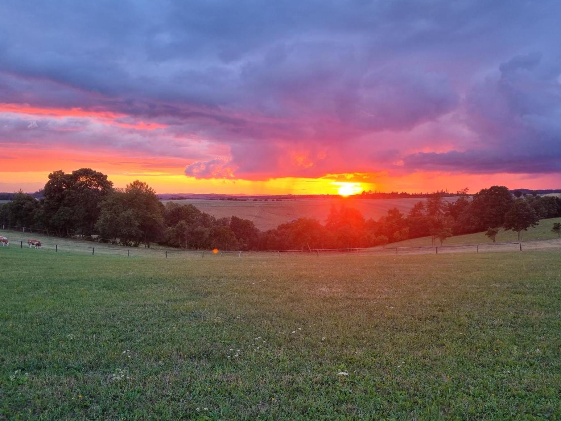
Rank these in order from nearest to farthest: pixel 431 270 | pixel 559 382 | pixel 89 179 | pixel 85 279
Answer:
1. pixel 559 382
2. pixel 85 279
3. pixel 431 270
4. pixel 89 179

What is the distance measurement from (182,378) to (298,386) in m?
2.02

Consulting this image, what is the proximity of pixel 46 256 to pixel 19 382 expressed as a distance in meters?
28.9

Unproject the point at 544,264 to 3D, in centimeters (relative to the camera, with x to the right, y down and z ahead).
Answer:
(1674, 343, 2356)

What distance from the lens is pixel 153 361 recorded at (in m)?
7.17

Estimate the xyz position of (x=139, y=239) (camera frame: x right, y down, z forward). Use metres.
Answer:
(-27.74, 5.83, 71.94)

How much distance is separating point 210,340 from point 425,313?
6492 mm

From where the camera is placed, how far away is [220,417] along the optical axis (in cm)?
516

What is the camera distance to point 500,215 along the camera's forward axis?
2993 inches

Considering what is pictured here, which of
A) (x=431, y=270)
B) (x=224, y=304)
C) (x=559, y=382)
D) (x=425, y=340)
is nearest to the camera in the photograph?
(x=559, y=382)

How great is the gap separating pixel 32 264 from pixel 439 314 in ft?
75.9

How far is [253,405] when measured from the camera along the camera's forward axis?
5475mm

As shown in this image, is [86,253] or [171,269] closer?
[171,269]

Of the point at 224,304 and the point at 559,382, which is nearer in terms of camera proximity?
the point at 559,382

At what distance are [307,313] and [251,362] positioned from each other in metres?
4.14

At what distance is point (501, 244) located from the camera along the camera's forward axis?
5431 cm

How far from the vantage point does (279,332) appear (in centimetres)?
906

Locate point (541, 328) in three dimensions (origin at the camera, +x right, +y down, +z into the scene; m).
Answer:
(6.69, 3.04, 9.49)

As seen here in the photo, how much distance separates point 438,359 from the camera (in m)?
7.36

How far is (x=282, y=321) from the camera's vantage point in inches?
396

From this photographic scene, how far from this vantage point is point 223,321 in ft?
32.9

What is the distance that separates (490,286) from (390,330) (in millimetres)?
8835

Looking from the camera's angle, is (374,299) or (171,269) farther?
(171,269)
